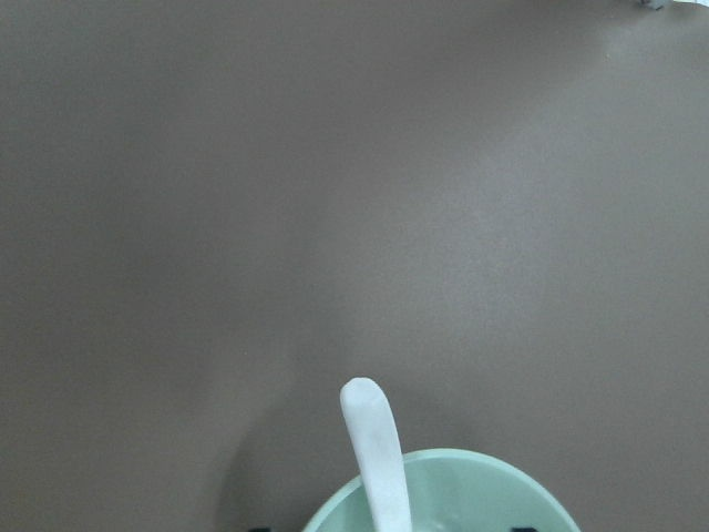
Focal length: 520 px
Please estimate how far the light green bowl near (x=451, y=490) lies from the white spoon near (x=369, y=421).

2.7 inches

